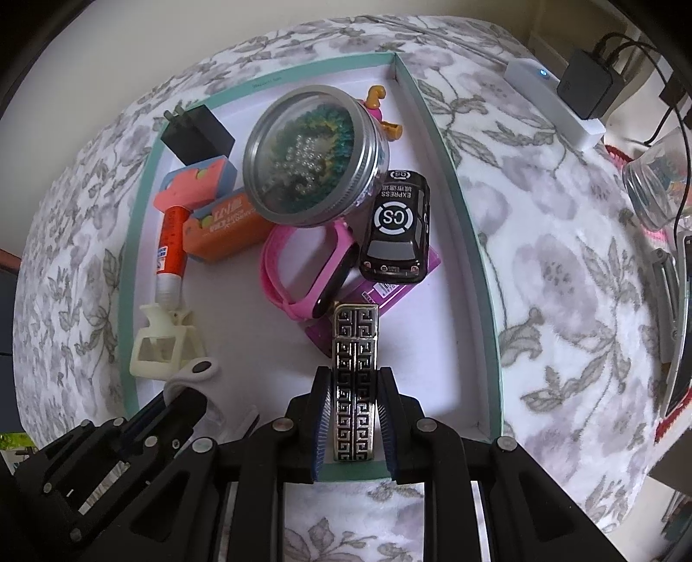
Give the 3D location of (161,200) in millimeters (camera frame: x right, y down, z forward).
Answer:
(-148, -82, 158)

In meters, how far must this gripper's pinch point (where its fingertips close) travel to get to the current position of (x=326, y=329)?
0.028

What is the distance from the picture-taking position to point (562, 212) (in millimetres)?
142

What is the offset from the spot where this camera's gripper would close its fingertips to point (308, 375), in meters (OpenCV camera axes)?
(-0.025, 0.003, 0.015)

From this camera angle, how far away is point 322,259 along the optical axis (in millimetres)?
152

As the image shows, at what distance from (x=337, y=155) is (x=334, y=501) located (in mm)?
185

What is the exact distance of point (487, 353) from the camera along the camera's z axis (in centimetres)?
11.8

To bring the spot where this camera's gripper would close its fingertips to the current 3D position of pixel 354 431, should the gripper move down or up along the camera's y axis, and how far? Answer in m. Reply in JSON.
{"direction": "down", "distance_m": 0.025}

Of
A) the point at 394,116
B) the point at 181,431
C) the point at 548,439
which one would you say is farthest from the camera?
the point at 394,116

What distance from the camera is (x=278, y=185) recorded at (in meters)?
0.115

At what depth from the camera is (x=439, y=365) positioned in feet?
0.447

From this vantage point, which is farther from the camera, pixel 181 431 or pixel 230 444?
pixel 181 431

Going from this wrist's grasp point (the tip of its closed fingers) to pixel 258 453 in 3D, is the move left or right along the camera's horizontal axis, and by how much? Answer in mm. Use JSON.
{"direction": "left", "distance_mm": 28}

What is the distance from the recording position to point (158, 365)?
4.96 inches

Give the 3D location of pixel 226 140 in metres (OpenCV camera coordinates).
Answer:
(-0.101, -0.134, 0.169)

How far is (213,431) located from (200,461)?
2.62 inches

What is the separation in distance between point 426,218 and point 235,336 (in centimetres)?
12.7

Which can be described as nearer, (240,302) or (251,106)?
(240,302)

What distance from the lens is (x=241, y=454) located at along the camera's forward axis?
6.8cm

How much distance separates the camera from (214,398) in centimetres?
10.4

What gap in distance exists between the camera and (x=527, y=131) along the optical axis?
0.155m

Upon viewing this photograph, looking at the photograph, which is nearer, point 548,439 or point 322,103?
point 322,103

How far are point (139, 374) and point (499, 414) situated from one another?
20.5cm

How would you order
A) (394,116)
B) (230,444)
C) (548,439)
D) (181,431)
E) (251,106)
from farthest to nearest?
(251,106)
(394,116)
(548,439)
(181,431)
(230,444)

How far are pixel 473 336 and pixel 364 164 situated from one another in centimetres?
10.4

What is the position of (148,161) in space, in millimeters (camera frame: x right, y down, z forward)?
(-182, -129, 161)

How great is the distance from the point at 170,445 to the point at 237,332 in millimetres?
82
